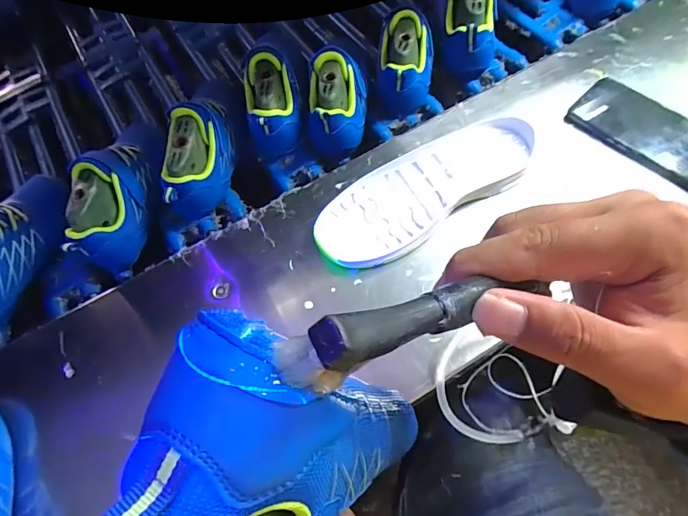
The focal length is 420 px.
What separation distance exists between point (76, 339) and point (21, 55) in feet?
1.607

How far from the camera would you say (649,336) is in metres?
0.140

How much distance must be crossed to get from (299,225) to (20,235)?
28.9 centimetres

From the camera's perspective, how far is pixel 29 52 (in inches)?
24.49

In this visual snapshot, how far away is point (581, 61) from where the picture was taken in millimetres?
495

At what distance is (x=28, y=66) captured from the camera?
0.609 m

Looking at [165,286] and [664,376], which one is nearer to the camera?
[664,376]

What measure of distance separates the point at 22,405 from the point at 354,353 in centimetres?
39.6

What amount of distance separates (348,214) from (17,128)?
480 millimetres

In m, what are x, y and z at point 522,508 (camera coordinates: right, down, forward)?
(0.169, 0.237, 0.400)

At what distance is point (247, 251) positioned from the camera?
42.0 centimetres

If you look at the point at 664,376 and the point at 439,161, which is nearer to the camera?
the point at 664,376

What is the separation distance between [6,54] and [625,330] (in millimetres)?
831

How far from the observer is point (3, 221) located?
42.6 centimetres

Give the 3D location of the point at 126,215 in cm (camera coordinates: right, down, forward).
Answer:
(-22.4, -4.4, 43.7)

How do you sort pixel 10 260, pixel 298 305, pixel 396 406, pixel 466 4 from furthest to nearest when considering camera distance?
pixel 466 4
pixel 10 260
pixel 298 305
pixel 396 406

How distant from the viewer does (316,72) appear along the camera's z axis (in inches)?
18.62

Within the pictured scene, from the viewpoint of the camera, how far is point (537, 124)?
46.6 cm

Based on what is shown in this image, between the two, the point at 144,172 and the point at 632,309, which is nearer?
the point at 632,309

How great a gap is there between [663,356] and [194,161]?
424 mm

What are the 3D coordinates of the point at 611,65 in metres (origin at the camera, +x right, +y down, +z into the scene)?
(0.311, -0.224, 0.492)

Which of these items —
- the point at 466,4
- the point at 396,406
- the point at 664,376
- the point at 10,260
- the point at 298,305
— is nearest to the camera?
the point at 664,376

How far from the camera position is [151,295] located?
0.408 meters
